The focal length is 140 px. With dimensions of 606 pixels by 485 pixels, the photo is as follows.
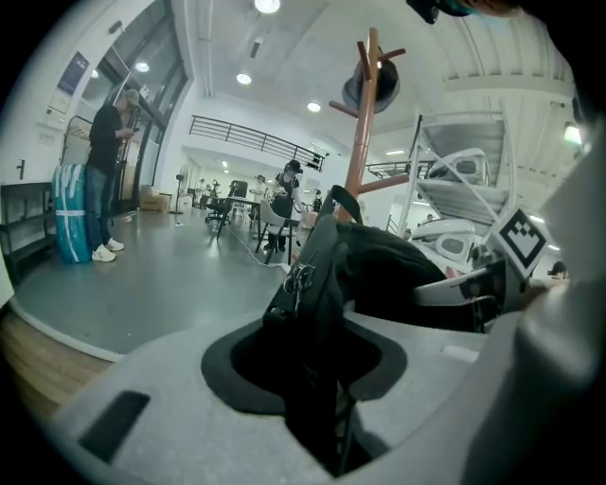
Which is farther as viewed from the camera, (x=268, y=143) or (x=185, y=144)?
(x=268, y=143)

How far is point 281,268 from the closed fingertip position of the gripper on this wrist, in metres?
1.751

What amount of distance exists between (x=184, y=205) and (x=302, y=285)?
5515mm

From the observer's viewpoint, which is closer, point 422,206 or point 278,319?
point 278,319

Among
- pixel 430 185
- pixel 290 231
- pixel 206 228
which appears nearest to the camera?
pixel 430 185

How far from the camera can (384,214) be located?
4194 mm

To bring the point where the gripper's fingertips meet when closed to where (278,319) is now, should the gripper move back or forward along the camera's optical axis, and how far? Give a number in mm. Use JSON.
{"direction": "back", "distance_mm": 26}

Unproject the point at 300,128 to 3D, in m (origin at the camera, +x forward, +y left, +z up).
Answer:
(5.256, 0.117, 4.867)

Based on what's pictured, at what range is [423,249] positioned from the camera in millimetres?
675

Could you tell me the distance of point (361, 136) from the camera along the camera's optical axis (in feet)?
0.776

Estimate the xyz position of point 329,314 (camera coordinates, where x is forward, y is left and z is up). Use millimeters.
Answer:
(87, -17, -48)

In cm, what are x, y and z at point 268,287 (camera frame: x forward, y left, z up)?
(137.8, 35.2, -47.5)

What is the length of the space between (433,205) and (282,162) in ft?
18.977

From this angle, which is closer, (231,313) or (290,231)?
(231,313)

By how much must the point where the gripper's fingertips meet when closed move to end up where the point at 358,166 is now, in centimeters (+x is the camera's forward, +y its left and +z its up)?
(14.0, -9.9, 19.8)

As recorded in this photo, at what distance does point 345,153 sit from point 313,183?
2292 mm

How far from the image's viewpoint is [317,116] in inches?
189.09

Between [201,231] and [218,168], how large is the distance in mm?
3609

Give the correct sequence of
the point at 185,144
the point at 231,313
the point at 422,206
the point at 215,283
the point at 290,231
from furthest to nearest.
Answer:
the point at 422,206 → the point at 185,144 → the point at 290,231 → the point at 215,283 → the point at 231,313

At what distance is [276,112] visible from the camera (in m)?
4.567

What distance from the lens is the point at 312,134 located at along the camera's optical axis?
18.424 feet

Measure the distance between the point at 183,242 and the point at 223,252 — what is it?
753 mm

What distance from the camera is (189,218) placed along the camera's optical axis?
3.139m

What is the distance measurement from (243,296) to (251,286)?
174mm

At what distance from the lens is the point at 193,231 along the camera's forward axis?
7.743 ft

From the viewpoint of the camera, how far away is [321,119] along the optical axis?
4.935m

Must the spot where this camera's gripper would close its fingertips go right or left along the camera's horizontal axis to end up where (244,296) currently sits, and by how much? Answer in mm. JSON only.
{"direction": "left", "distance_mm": 530}
